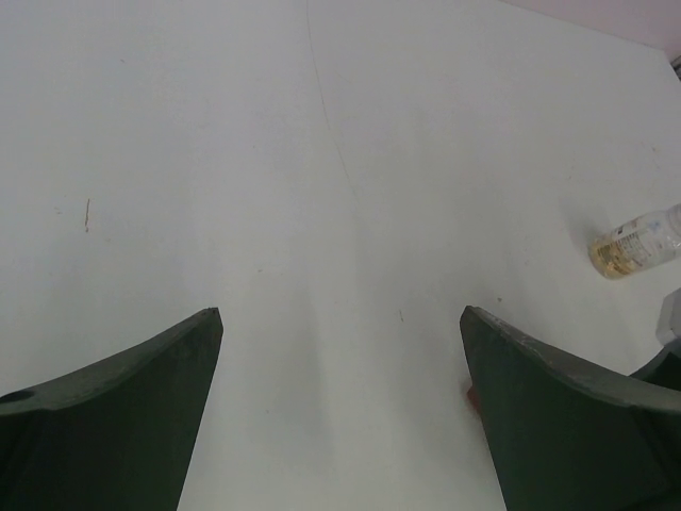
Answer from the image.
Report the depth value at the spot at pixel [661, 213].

39.1 cm.

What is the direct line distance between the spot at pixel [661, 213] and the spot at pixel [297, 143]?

34.9 cm.

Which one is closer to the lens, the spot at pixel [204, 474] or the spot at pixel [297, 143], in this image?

The spot at pixel [204, 474].

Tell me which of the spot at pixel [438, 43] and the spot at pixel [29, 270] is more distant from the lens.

The spot at pixel [438, 43].

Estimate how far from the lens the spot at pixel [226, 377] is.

27.2 cm.

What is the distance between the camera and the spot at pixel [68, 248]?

26.8 cm.

